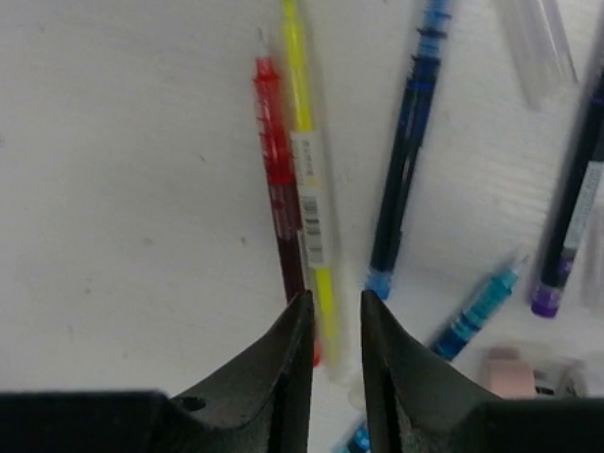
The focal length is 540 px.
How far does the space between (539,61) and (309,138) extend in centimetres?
7.4

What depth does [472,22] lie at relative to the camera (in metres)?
0.16

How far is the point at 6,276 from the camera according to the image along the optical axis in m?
0.22

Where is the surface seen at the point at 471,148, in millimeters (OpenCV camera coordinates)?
(55, -25, 171)

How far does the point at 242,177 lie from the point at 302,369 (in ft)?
0.34

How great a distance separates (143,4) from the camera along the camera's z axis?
0.17m

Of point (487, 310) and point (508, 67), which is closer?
point (508, 67)

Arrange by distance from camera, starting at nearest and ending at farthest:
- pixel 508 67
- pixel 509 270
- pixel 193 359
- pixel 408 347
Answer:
1. pixel 408 347
2. pixel 508 67
3. pixel 509 270
4. pixel 193 359

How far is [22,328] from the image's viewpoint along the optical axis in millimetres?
229

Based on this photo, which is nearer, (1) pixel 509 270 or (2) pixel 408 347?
(2) pixel 408 347

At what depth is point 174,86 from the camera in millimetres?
178

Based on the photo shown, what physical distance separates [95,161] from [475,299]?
0.14 m

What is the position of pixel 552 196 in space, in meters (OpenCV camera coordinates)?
(0.084, -0.010, 0.173)

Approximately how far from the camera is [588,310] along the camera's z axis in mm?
188

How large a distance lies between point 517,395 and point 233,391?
0.451 feet

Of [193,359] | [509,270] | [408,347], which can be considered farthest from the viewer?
[193,359]

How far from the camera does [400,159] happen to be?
16.8 cm

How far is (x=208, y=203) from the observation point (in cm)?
19.3

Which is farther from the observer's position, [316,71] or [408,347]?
[316,71]

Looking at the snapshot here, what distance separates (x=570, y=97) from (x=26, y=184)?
189 mm

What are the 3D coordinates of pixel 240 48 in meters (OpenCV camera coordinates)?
(-0.019, -0.056, 0.170)

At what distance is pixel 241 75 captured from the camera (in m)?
0.17

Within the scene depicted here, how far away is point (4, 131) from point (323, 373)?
5.78 inches
